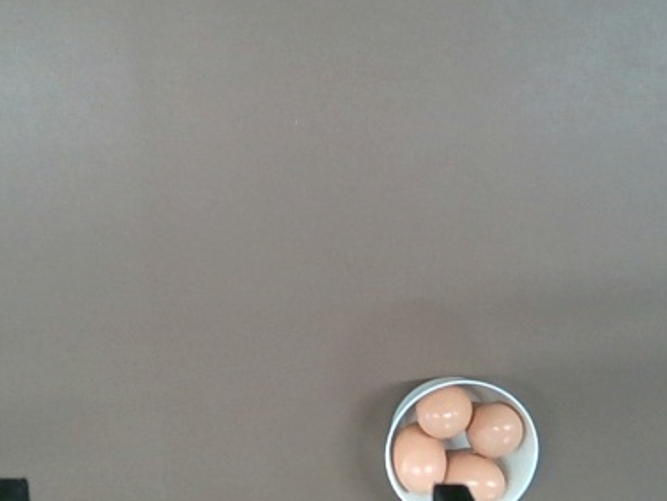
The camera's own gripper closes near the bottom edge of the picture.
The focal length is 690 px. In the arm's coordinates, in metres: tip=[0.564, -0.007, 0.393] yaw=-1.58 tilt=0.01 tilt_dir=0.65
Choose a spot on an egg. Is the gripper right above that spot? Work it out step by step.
Egg: at (416, 454)
Where the gripper would land: (268, 272)
Offset right in the image ≈ 0.112 m
Offset up in the image ≈ -0.135 m
Image right, in the arm's axes = (cos(yaw), sin(yaw)) = (cos(-1.58), sin(-1.58)) = (-0.009, -1.000)
Image up, in the arm's axes = (-sin(yaw), cos(yaw)) = (1.000, -0.009)
Move = offset right × image right + offset up × image up = 0.112 × (-0.009, -1.000) + (-0.135) × (1.000, -0.009) = (-0.136, -0.111) m
Goal = tip + move = (0.564, -0.007) + (-0.136, -0.111) = (0.428, -0.118) m
Distance to move = √((-0.136)² + (-0.111)²) = 0.176 m
Lined up (within 0.02 m)? 0.176 ≥ 0.02, so no
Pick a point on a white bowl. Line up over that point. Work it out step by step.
White bowl: at (519, 466)
Where the gripper would land: (268, 272)
Offset right in the image ≈ 0.194 m
Offset up in the image ≈ -0.150 m
Image right, in the arm's axes = (cos(yaw), sin(yaw)) = (cos(-1.58), sin(-1.58)) = (-0.009, -1.000)
Image up, in the arm's axes = (-sin(yaw), cos(yaw)) = (1.000, -0.009)
Move = offset right × image right + offset up × image up = 0.194 × (-0.009, -1.000) + (-0.150) × (1.000, -0.009) = (-0.152, -0.193) m
Goal = tip + move = (0.564, -0.007) + (-0.152, -0.193) = (0.412, -0.200) m
Distance to move = √((-0.152)² + (-0.193)²) = 0.246 m
Lined up before moving (within 0.02 m)? 0.246 ≥ 0.02, so no
